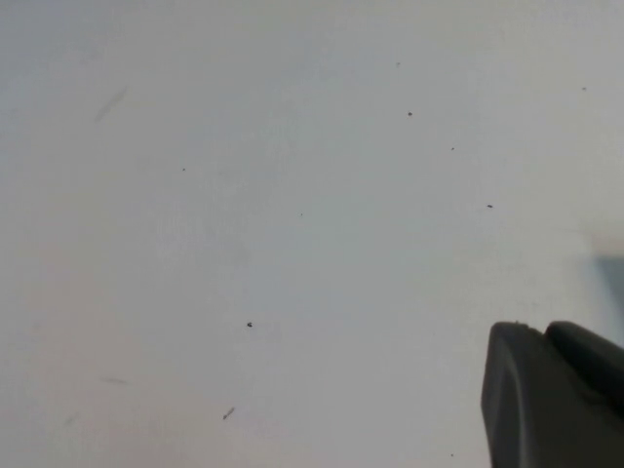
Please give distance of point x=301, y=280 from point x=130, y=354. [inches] 3.5 in.
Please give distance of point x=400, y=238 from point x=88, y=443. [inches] 6.8 in.
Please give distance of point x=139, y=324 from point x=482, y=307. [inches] 6.4 in.
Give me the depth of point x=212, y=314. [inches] 11.2 in.
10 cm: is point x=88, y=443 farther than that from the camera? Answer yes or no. Yes.
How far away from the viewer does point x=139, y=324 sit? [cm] 28.4 cm.
